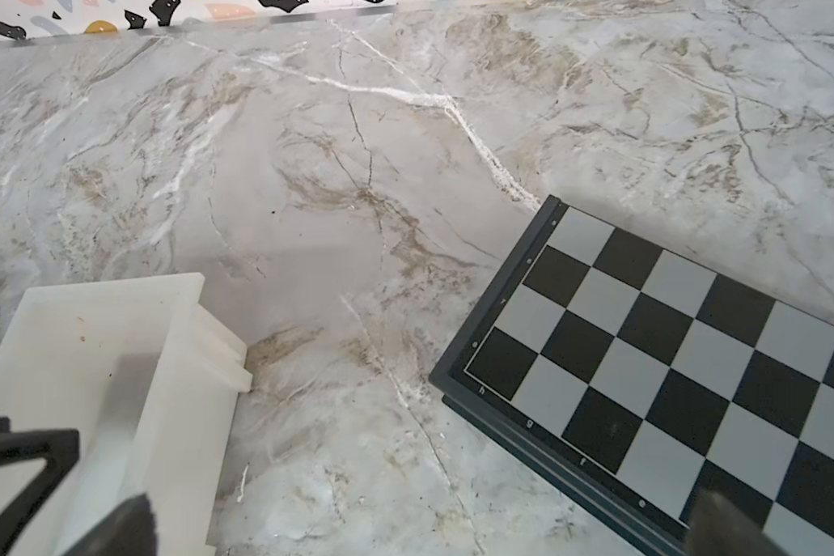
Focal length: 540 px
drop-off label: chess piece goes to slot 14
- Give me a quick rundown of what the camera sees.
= A marbled grey surface with brown and white veins fills most of the view. A folded-looking chessboard with no pieces on it sits at the right, and an open white plastic bin is at the lower left. A strip of speckled terrazzo-style pattern shows along the top edge.
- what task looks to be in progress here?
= Hard to say for sure, but it may be moving something between the white bin and the chessboard.
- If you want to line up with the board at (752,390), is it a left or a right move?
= right
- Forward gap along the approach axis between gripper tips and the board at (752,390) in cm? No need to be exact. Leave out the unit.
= 12
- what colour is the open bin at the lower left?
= White, slightly off-white
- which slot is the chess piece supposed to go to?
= It should go to slot 14.
